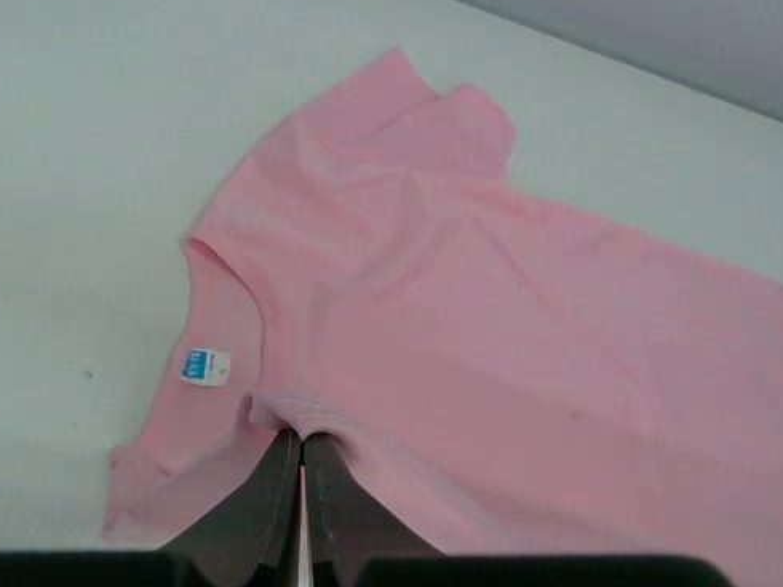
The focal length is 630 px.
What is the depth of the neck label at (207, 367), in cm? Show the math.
Physical span ≈ 2.7 cm
Opposite edges: (186, 362), (227, 373)
Apparent span = sqrt((227 - 186)^2 + (373 - 362)^2) = 42 px
Depth = focal length * physical span / apparent span = 630 * 2.7 / 42 = 40.5 cm
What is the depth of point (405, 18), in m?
0.540
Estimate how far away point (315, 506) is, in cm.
9.7
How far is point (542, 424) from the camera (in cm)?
43.8
